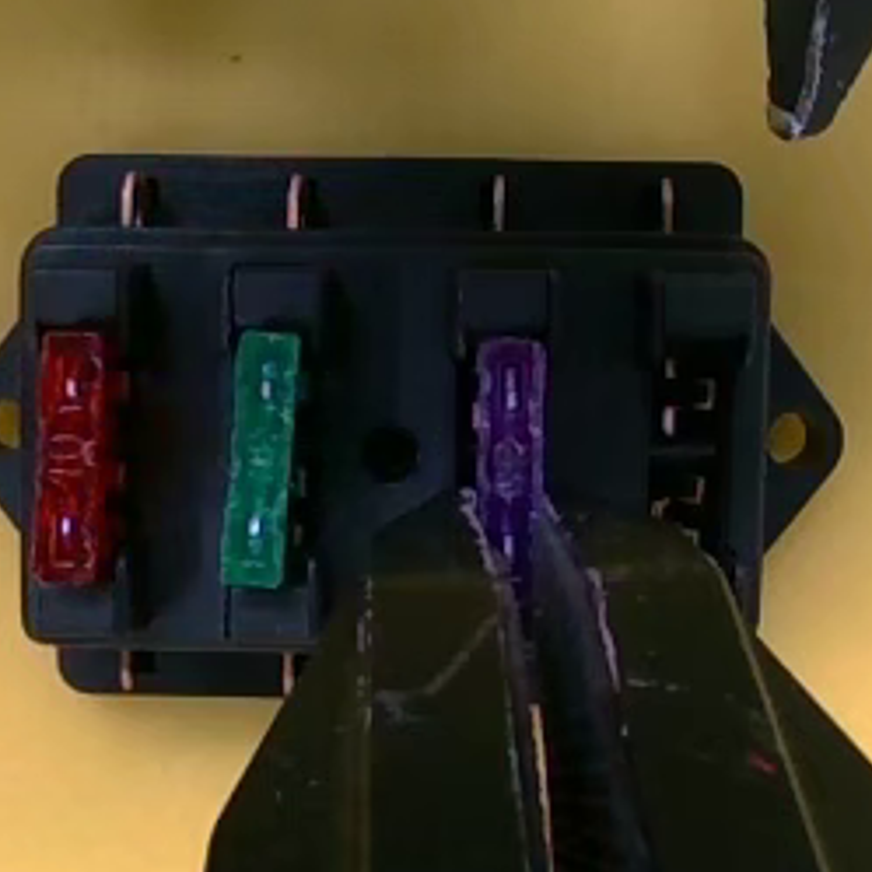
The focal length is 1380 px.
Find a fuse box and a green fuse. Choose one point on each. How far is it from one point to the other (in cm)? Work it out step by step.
Fuse box: pixel (397, 418), depth ≈ 12.4 cm
Green fuse: pixel (267, 457), depth ≈ 11.9 cm
Difference in the image plane ≈ 1.2 cm
Depth difference = 12.4 - 11.9 = 0.5 cm
Total distance = sqrt(difference in the image plane^2 + depth difference^2) = sqrt(1.2^2 + 0.5^2) = 1.3 cm
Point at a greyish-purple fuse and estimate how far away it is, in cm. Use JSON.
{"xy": [509, 428], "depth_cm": 11.3}
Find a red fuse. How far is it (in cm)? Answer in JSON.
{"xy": [75, 457], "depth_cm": 11.9}
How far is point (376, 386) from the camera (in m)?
0.123
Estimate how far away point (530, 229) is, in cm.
13.0
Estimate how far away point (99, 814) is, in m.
0.141
